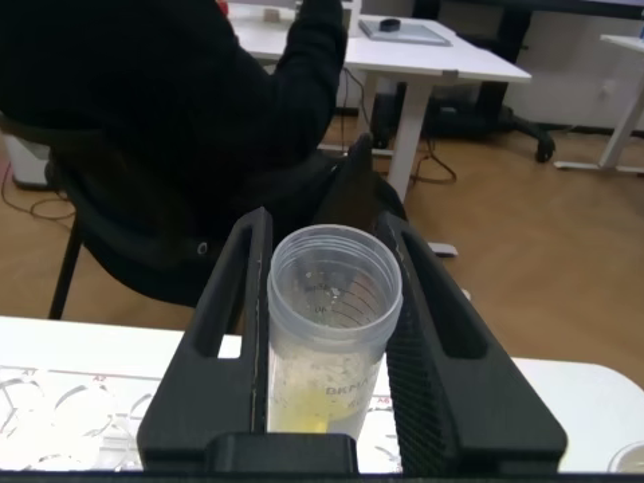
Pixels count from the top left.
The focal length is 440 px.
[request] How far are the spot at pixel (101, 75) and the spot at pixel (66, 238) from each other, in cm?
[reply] Approx. 128.0 cm
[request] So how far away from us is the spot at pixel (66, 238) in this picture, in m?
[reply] Approx. 1.581 m
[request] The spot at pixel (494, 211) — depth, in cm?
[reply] Approx. 211.5 cm
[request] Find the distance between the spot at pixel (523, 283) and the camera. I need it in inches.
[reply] Approx. 65.6 in
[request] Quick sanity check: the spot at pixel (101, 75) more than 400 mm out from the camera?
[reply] Yes
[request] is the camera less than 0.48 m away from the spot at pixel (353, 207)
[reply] No
